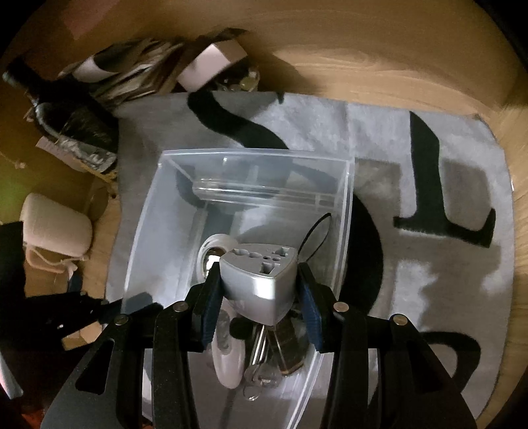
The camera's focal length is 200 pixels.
where is the grey travel adapter relative to the camera? answer as x, y, z in m, using x right, y down, z forward. Answer: 0.001, 0.029, 0.091
